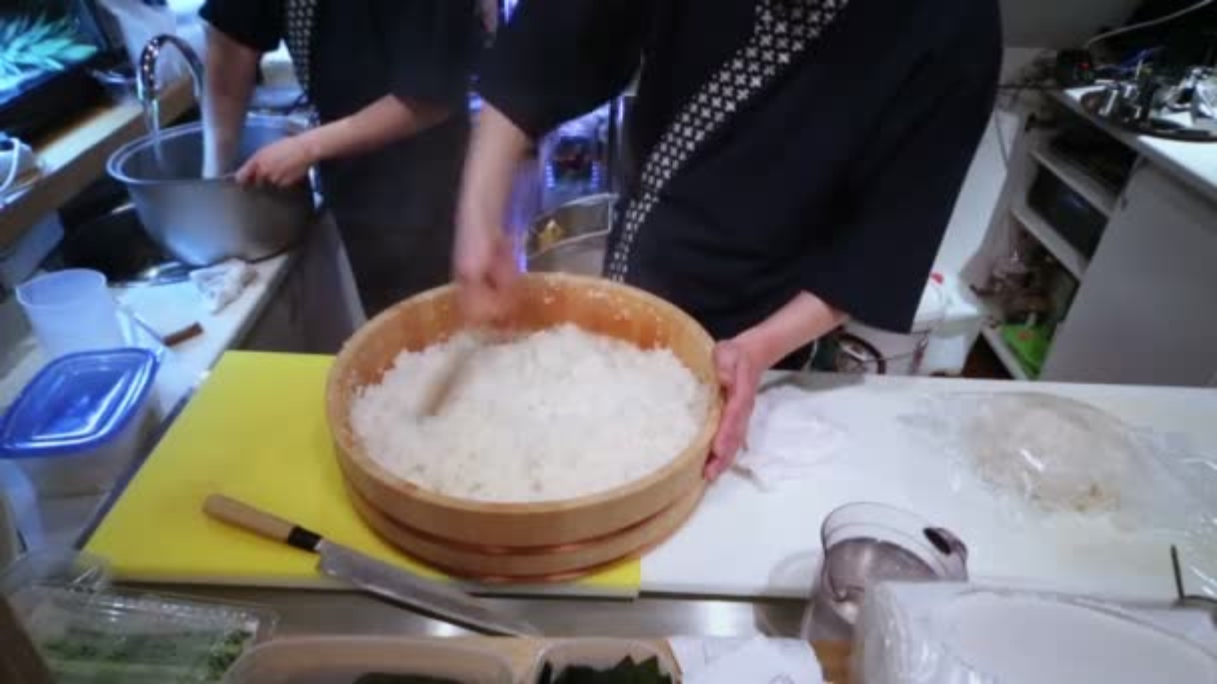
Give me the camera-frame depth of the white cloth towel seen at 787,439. 112.4 cm.
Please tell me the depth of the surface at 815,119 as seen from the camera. 113.1 cm.
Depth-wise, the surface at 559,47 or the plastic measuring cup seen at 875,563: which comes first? The plastic measuring cup seen at 875,563.
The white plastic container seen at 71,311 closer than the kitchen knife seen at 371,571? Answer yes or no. No.
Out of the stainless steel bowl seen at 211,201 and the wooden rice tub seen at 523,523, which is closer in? The wooden rice tub.
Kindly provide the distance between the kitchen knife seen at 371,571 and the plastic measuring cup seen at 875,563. 53.8 cm.
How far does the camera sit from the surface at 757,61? 113.6 cm.
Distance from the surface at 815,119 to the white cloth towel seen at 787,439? 42.0 cm.
